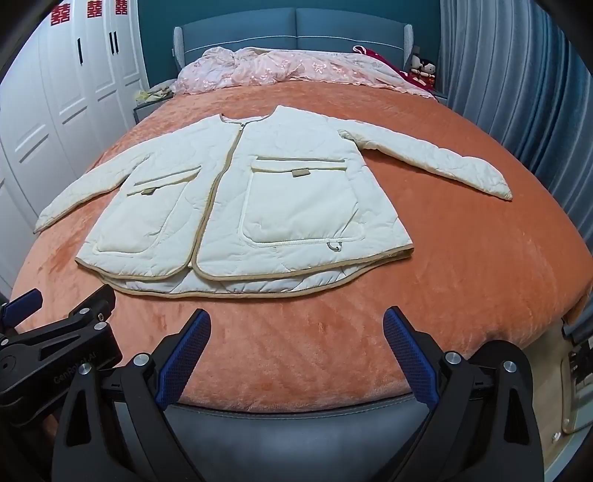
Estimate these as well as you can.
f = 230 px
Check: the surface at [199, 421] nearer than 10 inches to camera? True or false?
true

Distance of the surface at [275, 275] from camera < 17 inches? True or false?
true

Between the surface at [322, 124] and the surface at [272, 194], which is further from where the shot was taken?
surface at [322, 124]

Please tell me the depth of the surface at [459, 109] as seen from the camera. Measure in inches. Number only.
50

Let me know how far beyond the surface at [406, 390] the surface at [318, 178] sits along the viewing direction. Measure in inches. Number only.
6

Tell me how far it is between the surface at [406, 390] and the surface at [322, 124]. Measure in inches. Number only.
21

